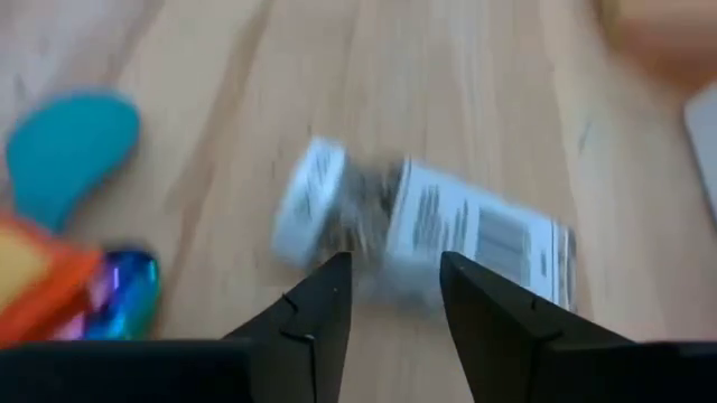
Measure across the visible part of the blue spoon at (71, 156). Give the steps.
True size: about 3.3 cm
Endpoints: (27, 117), (100, 182)
Size in the image = sqrt((100 - 27)^2 + (182 - 117)^2) = 98 px
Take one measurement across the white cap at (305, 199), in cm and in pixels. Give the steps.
True size: about 1.5 cm
Endpoints: (286, 192), (331, 209)
Size in the image = sqrt((331 - 286)^2 + (209 - 192)^2) = 48 px
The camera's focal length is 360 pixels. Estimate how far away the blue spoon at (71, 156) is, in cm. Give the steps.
Distance = focal length * true size / size in the image = 360 * 3.3 / 98 = 12.1 cm
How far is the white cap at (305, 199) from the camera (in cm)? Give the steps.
Distance = focal length * true size / size in the image = 360 * 1.5 / 48 = 11.2 cm
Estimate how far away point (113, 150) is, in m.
0.129
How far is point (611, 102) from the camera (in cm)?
25.8
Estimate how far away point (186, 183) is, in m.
0.142
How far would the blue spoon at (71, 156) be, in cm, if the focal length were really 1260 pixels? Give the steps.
Distance = focal length * true size / size in the image = 1260 * 3.3 / 98 = 42.4 cm
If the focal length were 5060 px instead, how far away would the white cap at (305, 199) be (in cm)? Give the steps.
Distance = focal length * true size / size in the image = 5060 * 1.5 / 48 = 158.1 cm
